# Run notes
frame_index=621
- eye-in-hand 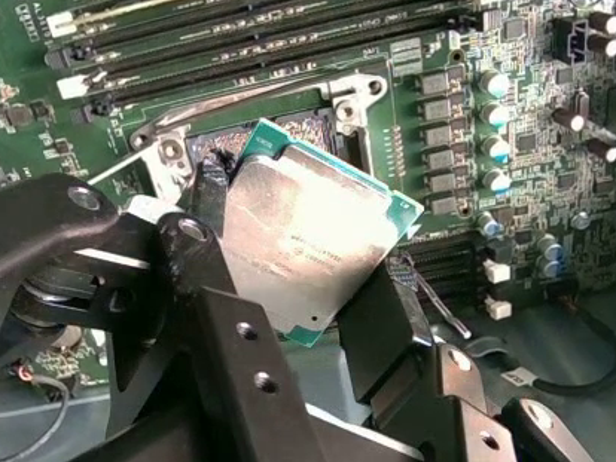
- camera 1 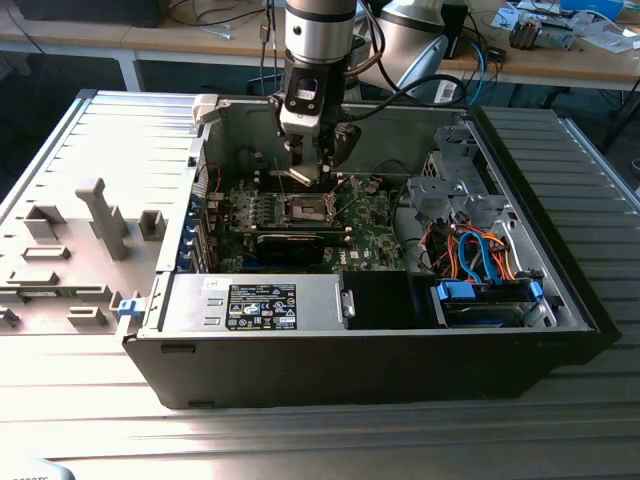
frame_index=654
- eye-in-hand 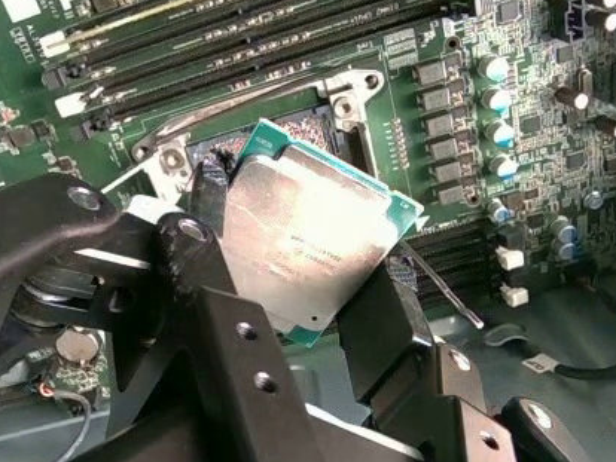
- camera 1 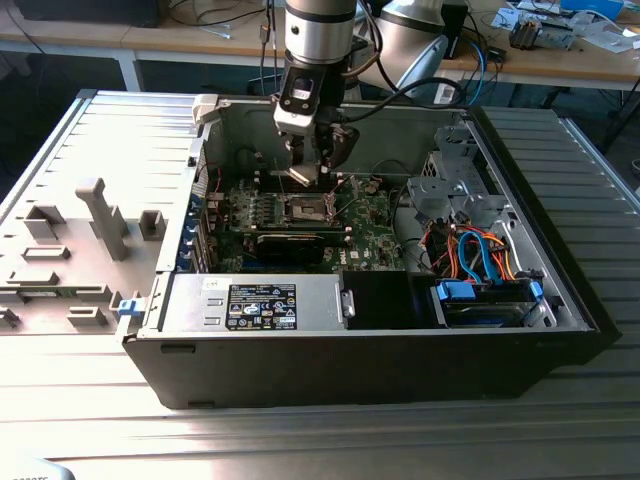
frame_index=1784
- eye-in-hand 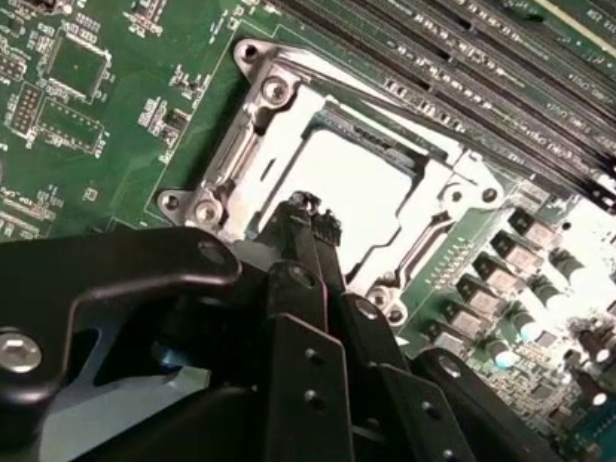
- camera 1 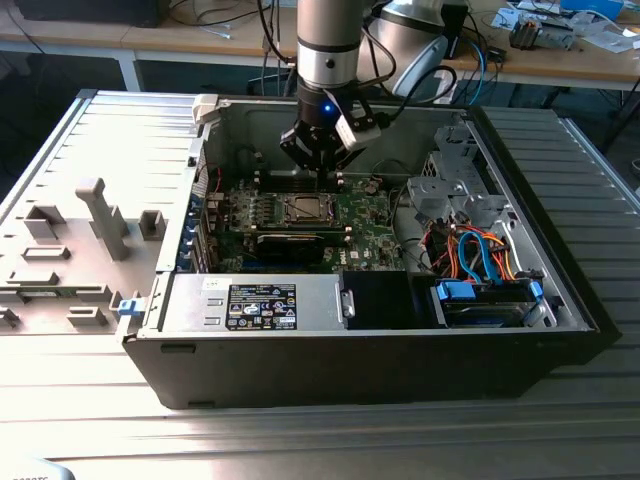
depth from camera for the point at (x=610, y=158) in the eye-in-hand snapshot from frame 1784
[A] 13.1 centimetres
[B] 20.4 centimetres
[B] 20.4 centimetres
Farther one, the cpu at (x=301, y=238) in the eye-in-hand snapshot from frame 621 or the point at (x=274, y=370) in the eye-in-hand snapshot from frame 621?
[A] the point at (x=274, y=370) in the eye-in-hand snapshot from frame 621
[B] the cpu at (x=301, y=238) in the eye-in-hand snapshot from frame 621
[B] the cpu at (x=301, y=238) in the eye-in-hand snapshot from frame 621
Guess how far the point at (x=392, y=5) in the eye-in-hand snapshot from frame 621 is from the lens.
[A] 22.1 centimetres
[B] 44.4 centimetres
[A] 22.1 centimetres
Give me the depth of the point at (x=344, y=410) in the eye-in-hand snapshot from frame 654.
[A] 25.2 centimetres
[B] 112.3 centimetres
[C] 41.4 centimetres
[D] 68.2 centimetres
[A] 25.2 centimetres
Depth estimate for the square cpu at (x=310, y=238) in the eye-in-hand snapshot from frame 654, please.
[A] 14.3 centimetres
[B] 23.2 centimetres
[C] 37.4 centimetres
[A] 14.3 centimetres
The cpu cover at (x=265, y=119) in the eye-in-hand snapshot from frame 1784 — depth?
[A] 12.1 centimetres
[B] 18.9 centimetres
[B] 18.9 centimetres
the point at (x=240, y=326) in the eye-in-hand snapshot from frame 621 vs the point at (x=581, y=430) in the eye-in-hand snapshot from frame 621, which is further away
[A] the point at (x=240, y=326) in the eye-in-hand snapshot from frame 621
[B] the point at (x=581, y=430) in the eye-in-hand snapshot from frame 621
[B] the point at (x=581, y=430) in the eye-in-hand snapshot from frame 621
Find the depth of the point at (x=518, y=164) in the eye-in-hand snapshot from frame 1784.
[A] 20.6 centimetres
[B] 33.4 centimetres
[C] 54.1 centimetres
[A] 20.6 centimetres
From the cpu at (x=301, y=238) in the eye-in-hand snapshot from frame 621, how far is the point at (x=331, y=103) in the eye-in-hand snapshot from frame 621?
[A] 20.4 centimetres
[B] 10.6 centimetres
[B] 10.6 centimetres
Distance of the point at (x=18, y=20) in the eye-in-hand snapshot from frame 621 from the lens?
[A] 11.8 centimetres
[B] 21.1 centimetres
[B] 21.1 centimetres
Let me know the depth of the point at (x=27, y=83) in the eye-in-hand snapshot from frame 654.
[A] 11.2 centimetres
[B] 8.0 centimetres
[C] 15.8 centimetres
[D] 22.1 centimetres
[D] 22.1 centimetres
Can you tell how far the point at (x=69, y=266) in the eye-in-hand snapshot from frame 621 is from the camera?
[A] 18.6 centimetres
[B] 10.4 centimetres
[B] 10.4 centimetres
